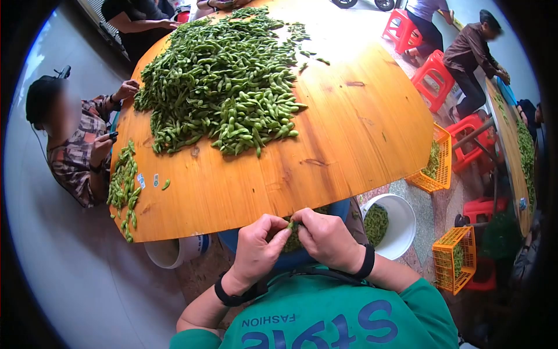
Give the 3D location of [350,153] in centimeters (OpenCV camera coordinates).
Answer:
(15.2, -3.3, 34.6)

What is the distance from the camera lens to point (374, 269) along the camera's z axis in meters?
0.230

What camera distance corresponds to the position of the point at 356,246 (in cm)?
24.9

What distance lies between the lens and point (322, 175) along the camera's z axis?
1.124 feet

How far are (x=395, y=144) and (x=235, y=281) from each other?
16.50 inches

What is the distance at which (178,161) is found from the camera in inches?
15.65

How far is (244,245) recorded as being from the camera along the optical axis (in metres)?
0.245

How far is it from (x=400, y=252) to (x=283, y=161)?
80.0 centimetres

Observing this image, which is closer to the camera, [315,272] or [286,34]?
[315,272]

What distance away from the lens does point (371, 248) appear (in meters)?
0.261

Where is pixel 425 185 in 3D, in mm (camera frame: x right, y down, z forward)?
(1120, 117, 995)

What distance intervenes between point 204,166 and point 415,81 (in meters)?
1.839

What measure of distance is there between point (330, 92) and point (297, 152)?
0.591ft

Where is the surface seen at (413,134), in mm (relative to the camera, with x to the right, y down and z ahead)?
(335, -87, 338)

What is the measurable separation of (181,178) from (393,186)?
1249 millimetres

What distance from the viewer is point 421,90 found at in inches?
44.36

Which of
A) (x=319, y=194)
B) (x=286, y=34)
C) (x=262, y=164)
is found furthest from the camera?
(x=286, y=34)

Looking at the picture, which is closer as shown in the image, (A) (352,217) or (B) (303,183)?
(B) (303,183)

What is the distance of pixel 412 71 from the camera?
1365 millimetres

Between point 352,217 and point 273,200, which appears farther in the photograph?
point 352,217

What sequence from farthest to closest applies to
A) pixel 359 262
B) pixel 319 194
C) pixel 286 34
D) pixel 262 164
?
1. pixel 286 34
2. pixel 262 164
3. pixel 319 194
4. pixel 359 262

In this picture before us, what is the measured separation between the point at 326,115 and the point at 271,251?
0.300 m

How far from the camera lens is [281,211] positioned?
0.335 m
